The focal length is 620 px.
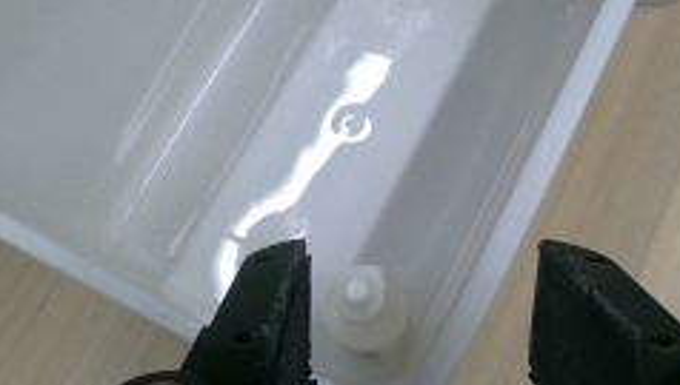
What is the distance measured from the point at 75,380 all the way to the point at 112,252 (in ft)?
0.198

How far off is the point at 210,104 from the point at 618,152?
19.9 cm

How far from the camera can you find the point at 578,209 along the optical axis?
0.915 feet

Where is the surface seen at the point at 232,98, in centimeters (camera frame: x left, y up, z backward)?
(5.3, 4.6, -31.6)

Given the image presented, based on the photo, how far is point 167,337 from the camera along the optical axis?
27.8cm

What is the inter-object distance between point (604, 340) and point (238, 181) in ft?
0.786

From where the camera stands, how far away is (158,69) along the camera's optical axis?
0.296 metres

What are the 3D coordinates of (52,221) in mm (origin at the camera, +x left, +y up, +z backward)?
(120, -12, -264)

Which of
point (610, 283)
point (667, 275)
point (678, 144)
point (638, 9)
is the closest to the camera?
point (610, 283)

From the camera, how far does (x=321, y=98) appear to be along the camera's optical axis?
1.023ft

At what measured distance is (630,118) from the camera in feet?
0.963

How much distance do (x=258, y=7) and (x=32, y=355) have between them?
0.667 feet

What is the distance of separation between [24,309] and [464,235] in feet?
0.681

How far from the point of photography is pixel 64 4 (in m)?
0.231

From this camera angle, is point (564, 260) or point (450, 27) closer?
point (564, 260)

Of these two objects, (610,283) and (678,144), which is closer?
(610,283)

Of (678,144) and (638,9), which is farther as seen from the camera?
(638,9)

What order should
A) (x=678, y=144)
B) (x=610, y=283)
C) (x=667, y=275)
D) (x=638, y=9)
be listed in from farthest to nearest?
(x=638, y=9) > (x=678, y=144) > (x=667, y=275) > (x=610, y=283)

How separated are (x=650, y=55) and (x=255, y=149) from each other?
0.199 meters

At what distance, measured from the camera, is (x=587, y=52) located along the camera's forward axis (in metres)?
0.160

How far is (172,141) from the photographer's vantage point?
309 mm

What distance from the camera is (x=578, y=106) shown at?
0.512 ft

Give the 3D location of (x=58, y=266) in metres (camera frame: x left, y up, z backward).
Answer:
(0.070, -0.019, -0.155)
